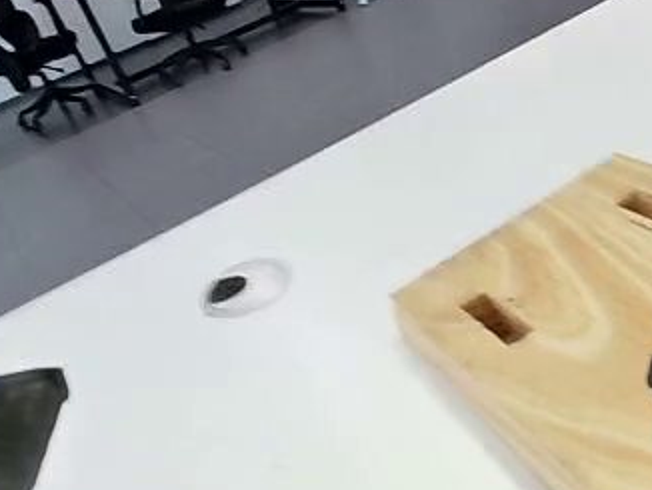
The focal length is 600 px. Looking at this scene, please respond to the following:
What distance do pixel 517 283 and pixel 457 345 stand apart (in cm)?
4.6

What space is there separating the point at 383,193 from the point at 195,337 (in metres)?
0.181

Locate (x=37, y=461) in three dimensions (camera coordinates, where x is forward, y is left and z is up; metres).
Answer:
(0.080, 0.040, -0.030)

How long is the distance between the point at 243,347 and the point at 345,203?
0.161 meters

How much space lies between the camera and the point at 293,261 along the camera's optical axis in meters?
0.416

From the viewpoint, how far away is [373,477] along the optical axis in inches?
9.40

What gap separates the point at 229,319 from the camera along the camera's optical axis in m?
0.375

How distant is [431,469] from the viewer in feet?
0.770

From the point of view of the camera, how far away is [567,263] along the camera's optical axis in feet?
0.944

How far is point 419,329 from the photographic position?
285 millimetres

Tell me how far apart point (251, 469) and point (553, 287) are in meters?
0.161

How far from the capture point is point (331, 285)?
0.376 m

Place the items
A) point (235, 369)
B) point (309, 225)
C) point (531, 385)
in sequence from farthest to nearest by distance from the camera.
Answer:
point (309, 225) → point (235, 369) → point (531, 385)

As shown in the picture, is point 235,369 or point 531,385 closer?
point 531,385

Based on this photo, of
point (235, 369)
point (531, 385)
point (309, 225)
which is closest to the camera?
point (531, 385)

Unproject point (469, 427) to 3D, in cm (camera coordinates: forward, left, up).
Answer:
(24.7, -6.1, -7.7)

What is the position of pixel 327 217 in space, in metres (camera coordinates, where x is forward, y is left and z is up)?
(0.454, -0.001, 0.019)

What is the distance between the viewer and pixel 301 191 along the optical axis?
19.77 inches

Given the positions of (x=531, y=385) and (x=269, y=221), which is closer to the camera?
(x=531, y=385)

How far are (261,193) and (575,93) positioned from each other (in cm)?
26.6

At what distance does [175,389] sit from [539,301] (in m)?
0.197

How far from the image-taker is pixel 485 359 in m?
0.253
